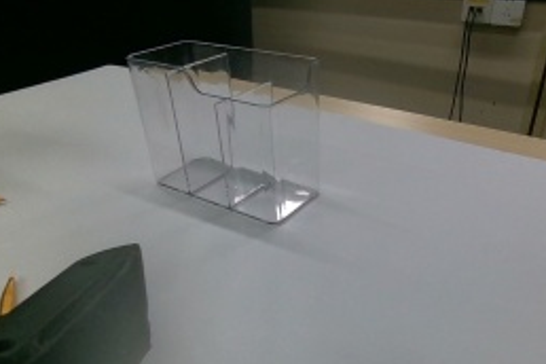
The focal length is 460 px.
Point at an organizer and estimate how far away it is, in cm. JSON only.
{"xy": [229, 98], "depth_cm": 28.1}
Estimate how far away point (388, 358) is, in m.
0.220
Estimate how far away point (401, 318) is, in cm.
24.2
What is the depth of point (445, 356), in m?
0.221
